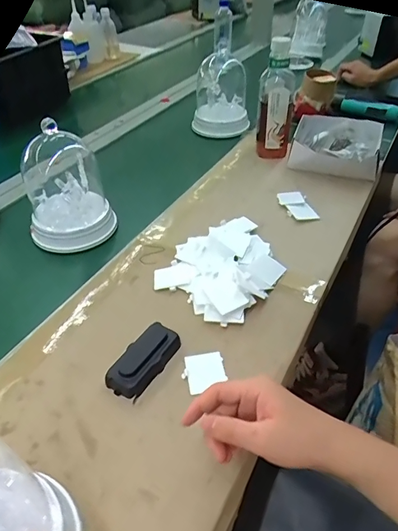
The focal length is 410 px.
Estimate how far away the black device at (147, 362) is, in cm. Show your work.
Edge pixels: (170, 329), (115, 394)
Physical size ≈ 11.0 cm
Size in pixels = √((170 − 115)² + (394 − 329)²) = 85 px
Depth = focal length × physical size ÷ size in pixels = 410 × 11.0 ÷ 85 = 53.1 cm
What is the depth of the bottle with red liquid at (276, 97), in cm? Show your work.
Edge pixels: (280, 36), (271, 159)
Physical size ≈ 27.6 cm
Size in pixels = √((280 − 271)² + (159 − 36)²) = 123 px
Depth = focal length × physical size ÷ size in pixels = 410 × 27.6 ÷ 123 = 92.0 cm
